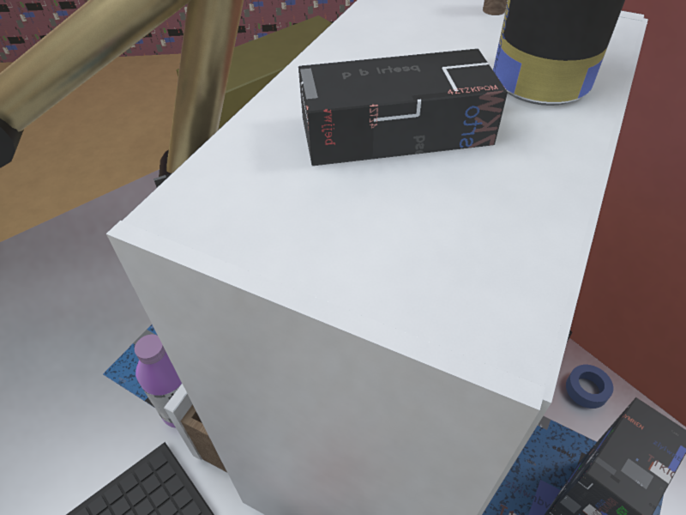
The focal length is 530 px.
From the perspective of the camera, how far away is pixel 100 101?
8.625 ft

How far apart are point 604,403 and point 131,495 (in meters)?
0.586

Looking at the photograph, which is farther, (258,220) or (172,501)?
(172,501)

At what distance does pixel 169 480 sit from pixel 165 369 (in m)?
0.138

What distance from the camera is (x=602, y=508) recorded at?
479 mm

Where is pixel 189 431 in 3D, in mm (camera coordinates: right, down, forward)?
(-163, 185, 567)

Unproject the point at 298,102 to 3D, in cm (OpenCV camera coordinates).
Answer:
(-2.9, -10.3, 35.3)

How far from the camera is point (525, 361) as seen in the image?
8.78 inches

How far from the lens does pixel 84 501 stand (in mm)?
604

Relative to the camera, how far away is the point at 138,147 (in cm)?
238.3

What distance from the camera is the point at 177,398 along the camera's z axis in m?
0.545

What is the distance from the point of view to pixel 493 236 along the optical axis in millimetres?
270

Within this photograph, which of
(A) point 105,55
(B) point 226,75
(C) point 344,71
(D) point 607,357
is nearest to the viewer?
(C) point 344,71

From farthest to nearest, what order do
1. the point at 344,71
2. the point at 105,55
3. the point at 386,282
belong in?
the point at 105,55 → the point at 344,71 → the point at 386,282

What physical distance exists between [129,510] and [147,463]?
0.052m

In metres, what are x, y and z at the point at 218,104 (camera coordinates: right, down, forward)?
(-0.161, -0.197, 0.684)

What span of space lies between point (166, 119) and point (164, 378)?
2.178 meters

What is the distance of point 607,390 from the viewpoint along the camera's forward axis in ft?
2.228

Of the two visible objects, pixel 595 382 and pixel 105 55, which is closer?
pixel 105 55

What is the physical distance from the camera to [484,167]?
306 millimetres

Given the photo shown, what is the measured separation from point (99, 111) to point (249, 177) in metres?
2.621

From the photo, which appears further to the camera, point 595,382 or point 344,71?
point 595,382

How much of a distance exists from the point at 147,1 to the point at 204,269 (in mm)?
437
